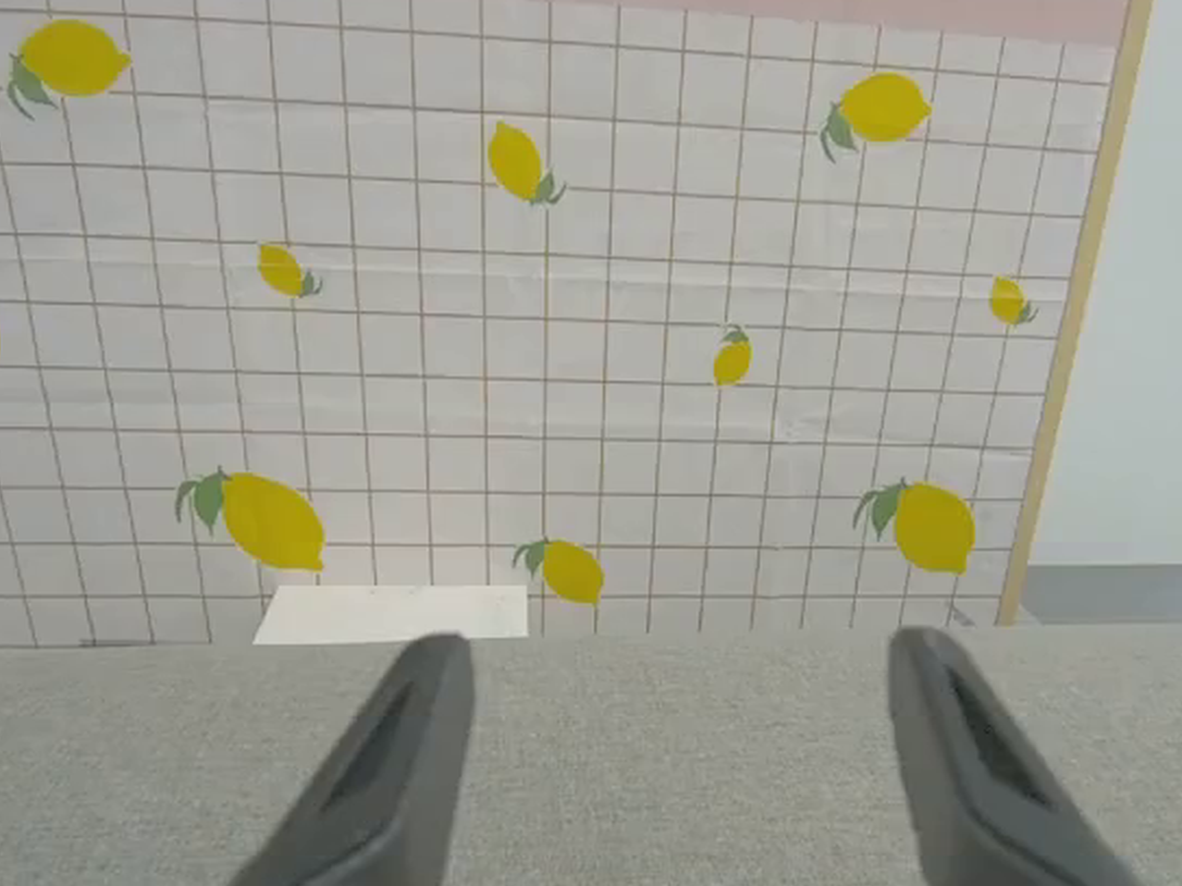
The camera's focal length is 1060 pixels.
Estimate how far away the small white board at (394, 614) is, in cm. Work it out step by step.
Actual size ≈ 22.2 cm
Opposite edges: (266, 614), (527, 614)
Apparent size = 527 - 266 = 261 px
Depth = focal length · actual size / apparent size = 1060 · 22.2 / 261 = 90.2 cm
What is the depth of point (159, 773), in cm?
34.0
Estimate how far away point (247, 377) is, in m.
0.849
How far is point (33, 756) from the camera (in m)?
0.348
